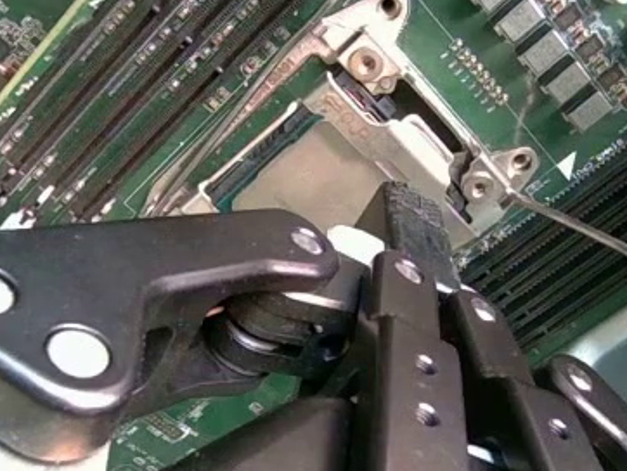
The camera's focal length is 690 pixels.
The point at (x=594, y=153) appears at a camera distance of 0.19m.
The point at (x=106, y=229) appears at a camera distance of 0.09m.
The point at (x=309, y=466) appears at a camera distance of 0.08m.
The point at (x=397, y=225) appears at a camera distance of 0.14m.
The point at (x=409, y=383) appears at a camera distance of 0.09m.
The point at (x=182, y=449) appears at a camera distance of 0.24m.
